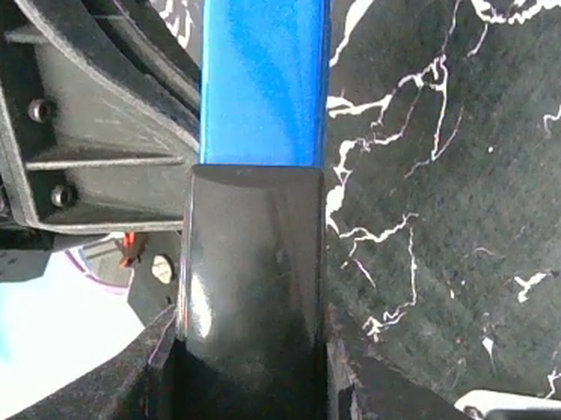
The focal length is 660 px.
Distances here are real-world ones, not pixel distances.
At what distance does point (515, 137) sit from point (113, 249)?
0.341 metres

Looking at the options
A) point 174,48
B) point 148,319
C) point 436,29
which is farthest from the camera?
point 148,319

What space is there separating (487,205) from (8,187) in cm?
17.4

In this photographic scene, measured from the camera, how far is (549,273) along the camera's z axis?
0.242m

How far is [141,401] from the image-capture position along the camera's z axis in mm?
96

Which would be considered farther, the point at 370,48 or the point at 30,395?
the point at 30,395

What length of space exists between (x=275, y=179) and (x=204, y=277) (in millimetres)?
21

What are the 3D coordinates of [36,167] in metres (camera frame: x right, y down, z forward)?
(-0.073, -0.013, 0.198)

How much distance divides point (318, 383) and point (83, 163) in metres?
0.113

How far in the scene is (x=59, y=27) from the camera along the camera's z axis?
181mm

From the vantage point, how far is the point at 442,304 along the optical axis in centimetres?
28.3

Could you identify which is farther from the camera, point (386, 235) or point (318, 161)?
point (386, 235)

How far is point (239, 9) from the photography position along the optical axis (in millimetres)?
117

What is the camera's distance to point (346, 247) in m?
0.318

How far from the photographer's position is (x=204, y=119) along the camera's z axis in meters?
0.119

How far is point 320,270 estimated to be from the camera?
118 millimetres

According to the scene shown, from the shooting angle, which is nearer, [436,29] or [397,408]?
[397,408]

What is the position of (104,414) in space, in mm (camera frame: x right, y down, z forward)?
(-22, 26, 82)

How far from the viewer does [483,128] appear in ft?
0.818

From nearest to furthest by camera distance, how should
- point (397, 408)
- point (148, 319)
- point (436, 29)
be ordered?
point (397, 408) → point (436, 29) → point (148, 319)

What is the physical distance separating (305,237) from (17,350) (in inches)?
28.61

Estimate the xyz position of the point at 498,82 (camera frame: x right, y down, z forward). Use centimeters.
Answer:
(8.0, -4.7, 24.1)

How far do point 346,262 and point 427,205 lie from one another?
0.197ft
